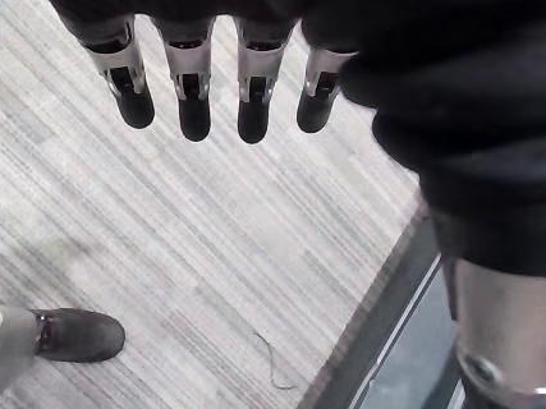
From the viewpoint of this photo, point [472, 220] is 7 centimetres away.
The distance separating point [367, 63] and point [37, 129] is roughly 59 centimetres.
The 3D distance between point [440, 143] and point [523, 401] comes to 6 centimetres.
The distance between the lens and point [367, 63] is 7 centimetres.
